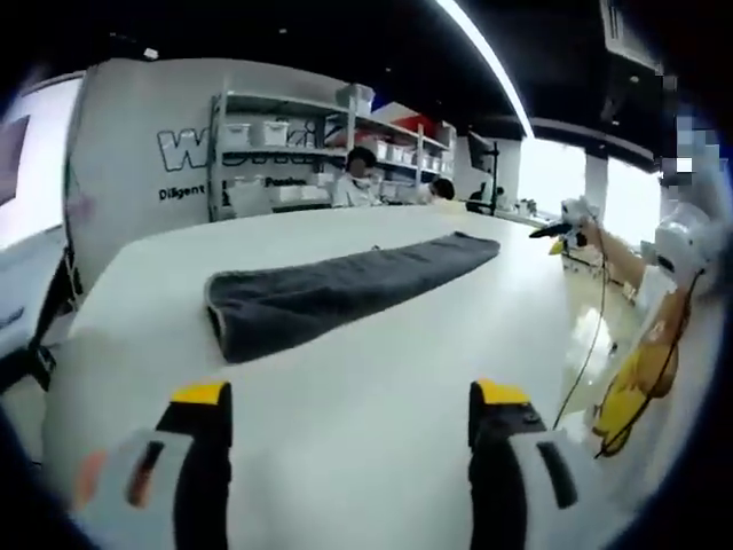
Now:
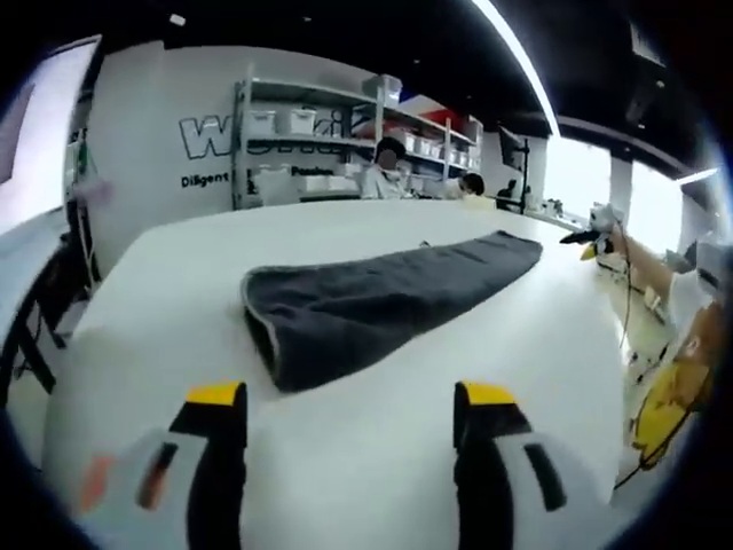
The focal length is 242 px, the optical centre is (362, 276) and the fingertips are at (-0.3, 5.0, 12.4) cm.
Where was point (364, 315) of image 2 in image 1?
[298, 307]
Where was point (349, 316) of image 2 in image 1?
[286, 308]
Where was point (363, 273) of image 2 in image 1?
[307, 274]
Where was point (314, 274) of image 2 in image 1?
[266, 276]
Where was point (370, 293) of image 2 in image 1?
[306, 290]
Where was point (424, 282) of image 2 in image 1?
[360, 280]
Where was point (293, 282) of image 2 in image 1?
[249, 283]
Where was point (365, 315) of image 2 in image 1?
[299, 307]
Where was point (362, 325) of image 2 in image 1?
[294, 315]
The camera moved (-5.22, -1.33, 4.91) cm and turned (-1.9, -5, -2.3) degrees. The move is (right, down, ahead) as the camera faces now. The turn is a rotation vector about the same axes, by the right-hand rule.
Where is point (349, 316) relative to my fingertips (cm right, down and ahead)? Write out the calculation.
In image 1: (286, 308)
Lens distortion: too large to triangulate
Depth ~ 21.4 cm
Right of the camera = (x - centre x) * depth / focal length = (349 - 362) * 21.4 / 242 = -1.1 cm
Down from the camera = (y - centre y) * depth / focal length = (316 - 276) * 21.4 / 242 = 3.5 cm
From the fingertips = (right, down, depth) - fingertips = (-1.1, 3.5, 21.4) - (-0.3, 5.0, 12.4) = (-0.8, -1.5, 9.0) cm
Between the fingers? no
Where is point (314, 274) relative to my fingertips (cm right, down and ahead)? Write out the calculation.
In image 1: (266, 276)
Lens distortion: too large to triangulate
Depth ~ 28.1 cm
Right of the camera = (x - centre x) * depth / focal length = (314 - 362) * 28.1 / 242 = -5.6 cm
Down from the camera = (y - centre y) * depth / focal length = (274 - 276) * 28.1 / 242 = -0.2 cm
From the fingertips = (right, down, depth) - fingertips = (-5.6, -0.2, 28.1) - (-0.3, 5.0, 12.4) = (-5.3, -5.2, 15.7) cm
Between the fingers? no
